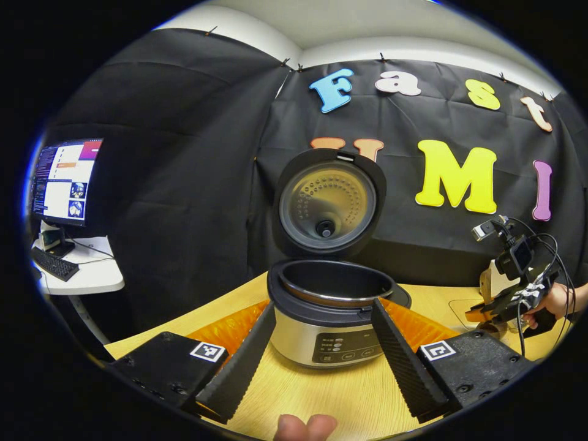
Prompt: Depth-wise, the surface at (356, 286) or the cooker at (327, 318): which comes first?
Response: It looks like the cooker at (327, 318) is nearer.

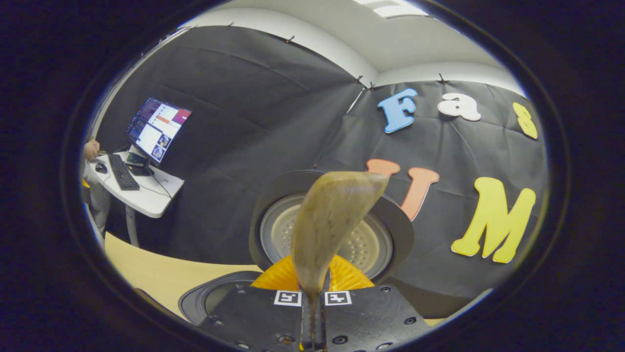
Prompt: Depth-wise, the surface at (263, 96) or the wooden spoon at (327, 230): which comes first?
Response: It looks like the wooden spoon at (327, 230) is nearer.

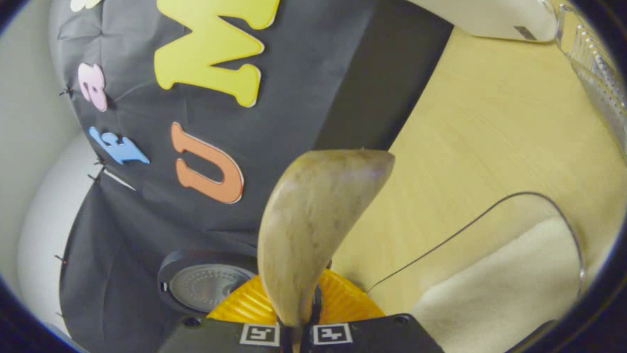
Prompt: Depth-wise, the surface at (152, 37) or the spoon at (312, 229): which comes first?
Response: It looks like the spoon at (312, 229) is nearer.

